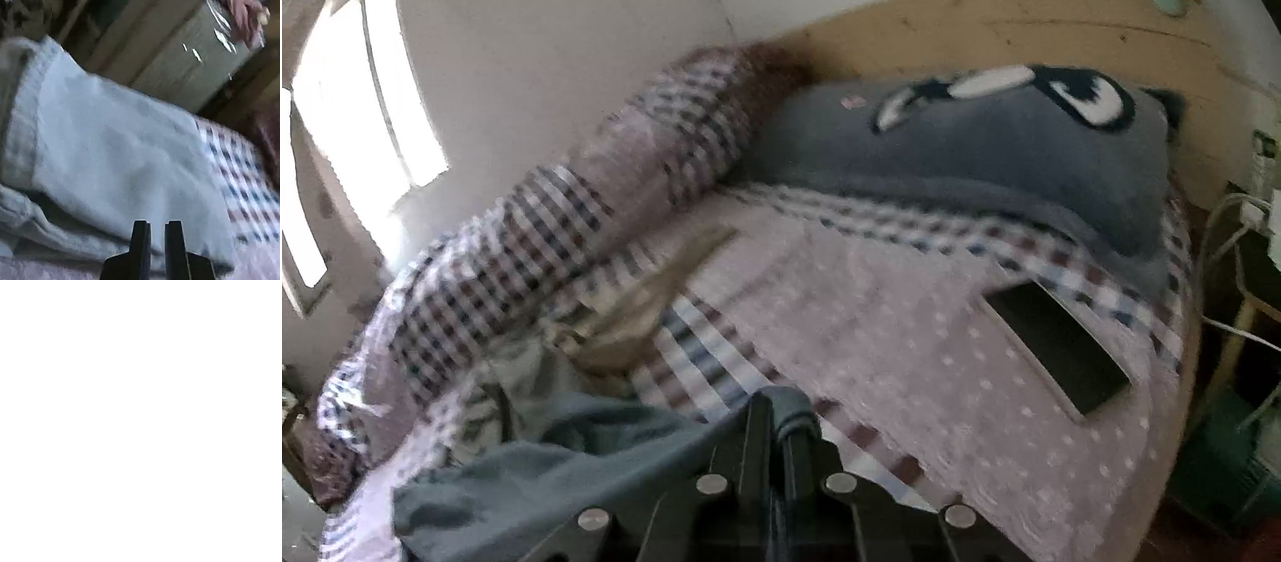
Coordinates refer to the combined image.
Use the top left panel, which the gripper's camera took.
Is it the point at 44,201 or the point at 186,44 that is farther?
the point at 186,44

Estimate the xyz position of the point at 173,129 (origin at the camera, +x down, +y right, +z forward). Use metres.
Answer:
(-0.014, 0.044, 0.406)

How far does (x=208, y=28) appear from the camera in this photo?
0.927m

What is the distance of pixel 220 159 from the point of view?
603 millimetres

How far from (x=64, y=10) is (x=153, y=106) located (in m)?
0.966

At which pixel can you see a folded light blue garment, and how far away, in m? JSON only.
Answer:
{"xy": [81, 165], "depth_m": 0.241}

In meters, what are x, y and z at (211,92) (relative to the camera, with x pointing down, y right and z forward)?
(-0.186, 0.280, 1.186)

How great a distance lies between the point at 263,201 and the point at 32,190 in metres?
0.546

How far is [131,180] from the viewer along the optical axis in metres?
0.274

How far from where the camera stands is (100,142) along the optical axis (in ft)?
0.940

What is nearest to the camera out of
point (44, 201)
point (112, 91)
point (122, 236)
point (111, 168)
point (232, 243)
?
point (44, 201)

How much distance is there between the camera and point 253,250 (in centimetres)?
44.7

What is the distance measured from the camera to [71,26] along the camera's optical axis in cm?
126.8

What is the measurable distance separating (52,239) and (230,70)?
1063mm

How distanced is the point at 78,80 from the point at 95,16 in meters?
1.021

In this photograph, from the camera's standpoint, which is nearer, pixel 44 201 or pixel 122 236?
pixel 44 201

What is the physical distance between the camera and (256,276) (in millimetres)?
405

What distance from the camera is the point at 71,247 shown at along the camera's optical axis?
20.7 cm
